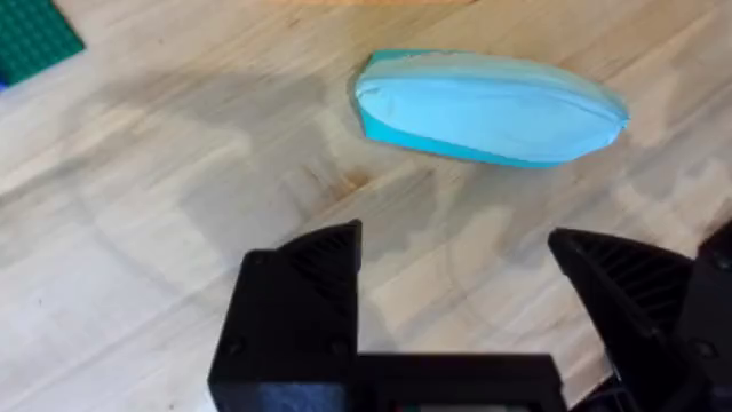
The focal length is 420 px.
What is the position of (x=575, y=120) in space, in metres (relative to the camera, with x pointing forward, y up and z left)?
(0.350, 0.075, -0.179)

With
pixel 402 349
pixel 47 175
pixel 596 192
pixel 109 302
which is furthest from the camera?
pixel 596 192

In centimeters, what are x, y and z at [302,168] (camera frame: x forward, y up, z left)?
(35.9, 3.6, 5.2)

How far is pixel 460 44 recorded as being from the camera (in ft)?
1.264

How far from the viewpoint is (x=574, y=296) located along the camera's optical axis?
463 mm

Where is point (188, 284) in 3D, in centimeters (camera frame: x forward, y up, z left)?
(34.4, -6.1, 14.4)

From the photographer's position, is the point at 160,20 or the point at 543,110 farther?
the point at 543,110

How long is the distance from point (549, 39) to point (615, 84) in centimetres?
9.6

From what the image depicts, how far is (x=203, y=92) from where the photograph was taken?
0.328 metres

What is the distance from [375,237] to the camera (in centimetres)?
38.6

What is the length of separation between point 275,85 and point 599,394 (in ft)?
1.611

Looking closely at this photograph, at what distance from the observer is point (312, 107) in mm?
354

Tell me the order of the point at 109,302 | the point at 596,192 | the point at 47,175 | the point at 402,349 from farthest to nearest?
the point at 596,192
the point at 402,349
the point at 109,302
the point at 47,175

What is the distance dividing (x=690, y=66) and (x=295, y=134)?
451mm

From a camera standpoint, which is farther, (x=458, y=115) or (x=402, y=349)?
(x=402, y=349)

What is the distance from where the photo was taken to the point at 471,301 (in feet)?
1.397

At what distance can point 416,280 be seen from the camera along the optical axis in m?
0.405

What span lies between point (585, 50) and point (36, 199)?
1.661 feet

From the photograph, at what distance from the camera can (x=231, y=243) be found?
0.350 m

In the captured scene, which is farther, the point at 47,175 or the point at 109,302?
the point at 109,302

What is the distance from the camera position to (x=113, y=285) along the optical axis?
0.329 m

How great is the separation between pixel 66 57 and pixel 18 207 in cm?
11.4

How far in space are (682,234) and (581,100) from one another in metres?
0.288
